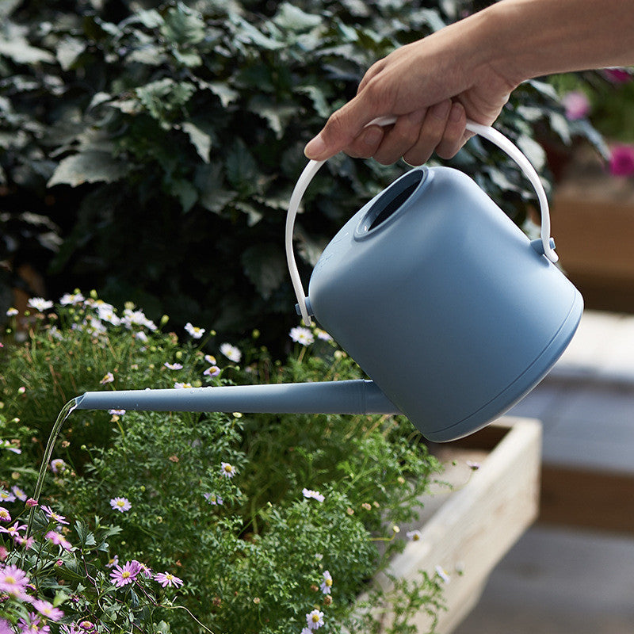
* **depth at the surface at x=393, y=260:** 87cm.
* **viewer distance to the surface at x=510, y=391:** 87cm.
* **the watering can @ x=417, y=307 to the long spout @ x=252, y=399 straight line:** 13cm.
* **range to the watering can @ x=417, y=307:** 86cm.
* **the watering can handle @ x=390, y=121 to the surface at x=510, y=391 straight line:** 21cm.
* **distance from camera to the long spout @ x=252, y=399:** 88cm.
* **the watering can handle @ x=390, y=121 depth (from camera):** 93cm.
